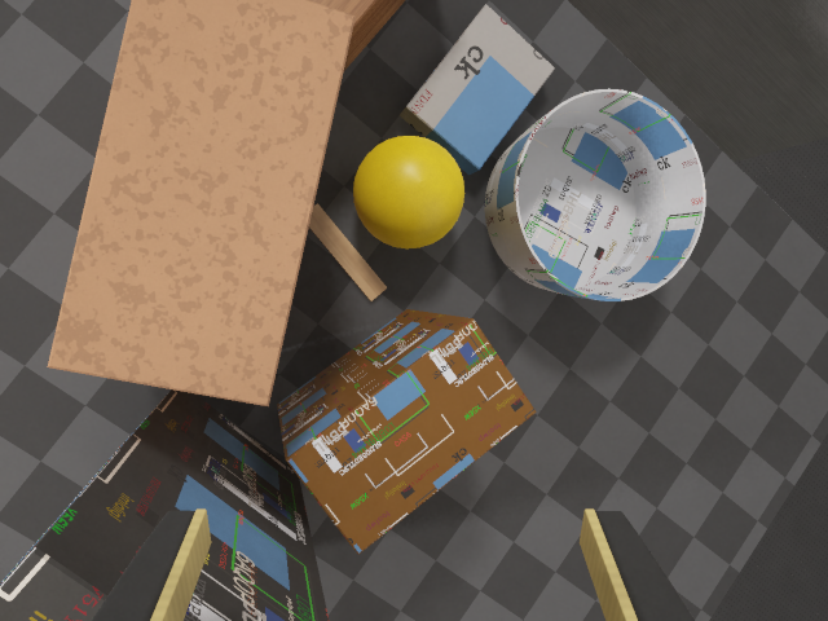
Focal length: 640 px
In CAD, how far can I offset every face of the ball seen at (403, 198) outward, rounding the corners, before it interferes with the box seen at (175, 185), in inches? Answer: 1.1
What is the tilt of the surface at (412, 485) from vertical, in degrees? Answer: 90
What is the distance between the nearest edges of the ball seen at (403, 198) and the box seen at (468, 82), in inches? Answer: 0.5
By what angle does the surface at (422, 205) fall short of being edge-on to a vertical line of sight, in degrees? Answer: 70
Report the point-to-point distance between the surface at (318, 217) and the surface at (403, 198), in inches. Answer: 2.9
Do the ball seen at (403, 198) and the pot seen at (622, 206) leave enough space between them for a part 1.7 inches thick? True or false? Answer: False.
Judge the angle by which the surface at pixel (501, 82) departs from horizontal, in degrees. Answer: 0
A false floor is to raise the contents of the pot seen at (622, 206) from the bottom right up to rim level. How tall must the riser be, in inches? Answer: 2.5
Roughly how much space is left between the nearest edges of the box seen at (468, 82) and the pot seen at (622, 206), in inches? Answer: 0.3
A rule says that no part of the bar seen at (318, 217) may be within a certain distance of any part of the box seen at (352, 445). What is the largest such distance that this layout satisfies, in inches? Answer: 0.7
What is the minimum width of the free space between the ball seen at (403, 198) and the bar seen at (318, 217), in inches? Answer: 0.7
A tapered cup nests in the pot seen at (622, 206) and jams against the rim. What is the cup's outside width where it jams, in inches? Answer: 4.8
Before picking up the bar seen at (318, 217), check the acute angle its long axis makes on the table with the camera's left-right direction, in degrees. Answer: 50
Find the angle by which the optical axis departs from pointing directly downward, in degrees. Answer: 14
